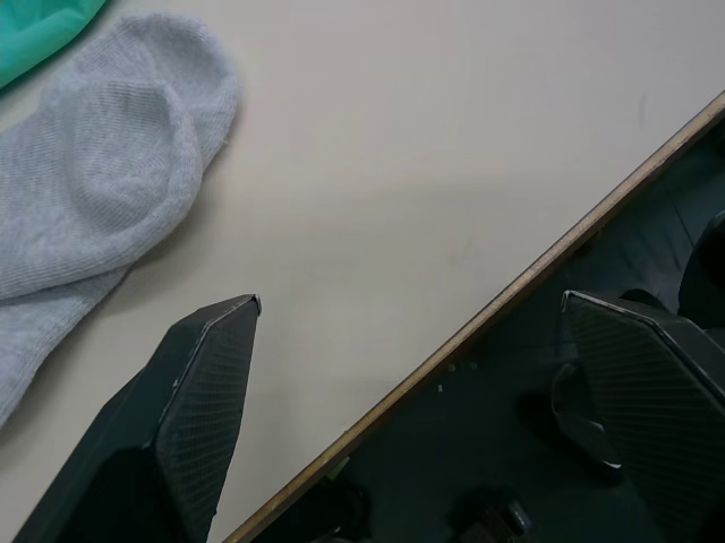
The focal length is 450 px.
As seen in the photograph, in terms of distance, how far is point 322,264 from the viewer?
13.8 cm

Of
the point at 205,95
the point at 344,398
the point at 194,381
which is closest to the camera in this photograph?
the point at 194,381

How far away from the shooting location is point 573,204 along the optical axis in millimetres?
132

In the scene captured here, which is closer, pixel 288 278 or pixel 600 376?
pixel 600 376

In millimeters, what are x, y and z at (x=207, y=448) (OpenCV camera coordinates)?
(-24, 27, 68)

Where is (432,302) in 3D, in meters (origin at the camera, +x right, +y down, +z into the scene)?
(0.020, 0.009, 0.128)

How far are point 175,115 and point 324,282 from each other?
0.268 ft

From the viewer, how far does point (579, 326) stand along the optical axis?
0.095m

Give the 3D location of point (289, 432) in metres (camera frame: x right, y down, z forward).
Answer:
(-0.019, 0.043, 0.119)

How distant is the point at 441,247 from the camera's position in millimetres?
135

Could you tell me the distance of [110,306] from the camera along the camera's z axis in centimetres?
14.3

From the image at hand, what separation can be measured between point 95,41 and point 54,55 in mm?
37

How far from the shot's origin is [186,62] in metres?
0.176

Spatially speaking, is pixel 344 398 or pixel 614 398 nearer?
pixel 614 398

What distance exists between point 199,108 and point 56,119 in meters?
0.059

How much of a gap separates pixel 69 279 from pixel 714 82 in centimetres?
21.6

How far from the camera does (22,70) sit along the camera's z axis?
0.200 m

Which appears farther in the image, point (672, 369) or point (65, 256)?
point (65, 256)

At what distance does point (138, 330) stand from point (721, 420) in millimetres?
140

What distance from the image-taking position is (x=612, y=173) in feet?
0.436

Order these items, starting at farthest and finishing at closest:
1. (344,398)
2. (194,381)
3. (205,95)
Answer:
(205,95), (344,398), (194,381)

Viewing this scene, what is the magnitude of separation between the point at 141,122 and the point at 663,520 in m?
0.184

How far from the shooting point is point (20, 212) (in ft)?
0.536
